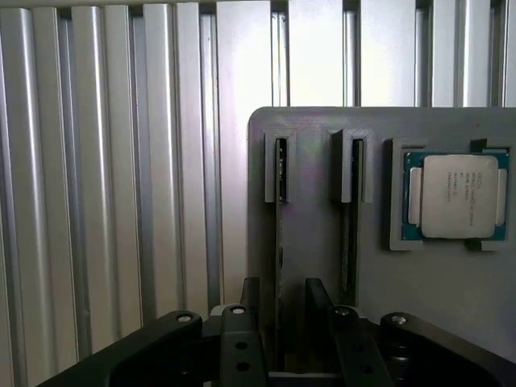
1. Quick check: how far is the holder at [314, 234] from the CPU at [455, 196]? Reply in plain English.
Roughly 2.9in in a straight line.
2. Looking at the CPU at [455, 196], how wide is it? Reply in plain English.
2.0in, roughly.
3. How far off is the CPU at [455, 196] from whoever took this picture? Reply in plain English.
Approximately 6.2in.
